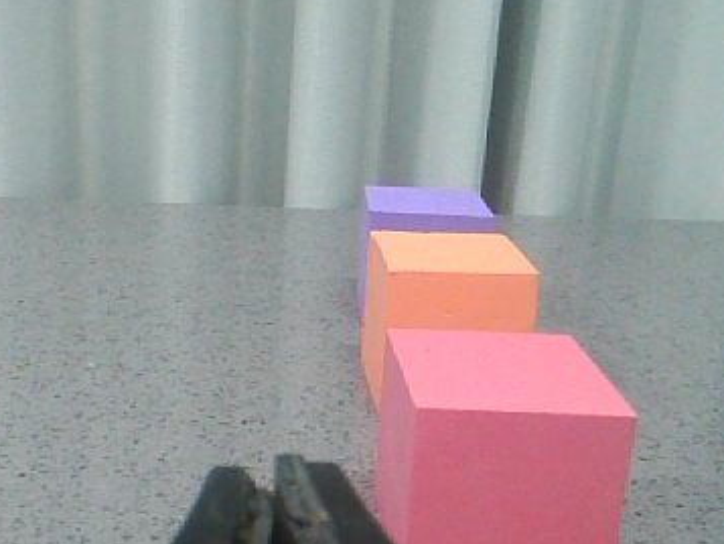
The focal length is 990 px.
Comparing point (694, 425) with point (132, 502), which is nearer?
point (132, 502)

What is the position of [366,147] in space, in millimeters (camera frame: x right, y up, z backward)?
(3, 94, -759)

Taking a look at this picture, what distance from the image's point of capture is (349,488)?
0.370 ft

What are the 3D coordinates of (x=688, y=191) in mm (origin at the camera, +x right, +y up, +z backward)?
(247, 60, -791)

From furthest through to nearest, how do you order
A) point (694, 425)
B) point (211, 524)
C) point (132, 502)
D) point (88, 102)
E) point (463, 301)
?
point (88, 102) > point (694, 425) > point (463, 301) > point (132, 502) > point (211, 524)

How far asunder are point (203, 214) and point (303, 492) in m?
0.612

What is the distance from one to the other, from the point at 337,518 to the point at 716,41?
2.391 feet

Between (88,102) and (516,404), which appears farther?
(88,102)

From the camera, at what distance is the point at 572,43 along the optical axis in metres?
0.737

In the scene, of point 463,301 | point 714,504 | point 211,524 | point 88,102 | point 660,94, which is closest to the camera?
point 211,524

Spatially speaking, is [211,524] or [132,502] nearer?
[211,524]

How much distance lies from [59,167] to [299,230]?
0.196 m

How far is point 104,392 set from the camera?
0.405 meters

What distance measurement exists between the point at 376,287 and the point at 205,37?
35.5 centimetres

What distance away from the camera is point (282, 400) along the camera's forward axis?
0.411 m

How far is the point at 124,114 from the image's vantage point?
0.727 meters

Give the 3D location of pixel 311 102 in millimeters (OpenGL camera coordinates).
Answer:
(-37, 123, -724)

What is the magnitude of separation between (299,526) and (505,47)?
68.7cm

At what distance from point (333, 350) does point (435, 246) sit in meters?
0.081

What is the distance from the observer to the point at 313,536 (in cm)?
9.8

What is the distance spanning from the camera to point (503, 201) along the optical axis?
783 millimetres

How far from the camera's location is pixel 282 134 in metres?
0.749

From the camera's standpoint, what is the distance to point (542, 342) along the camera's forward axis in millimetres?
324
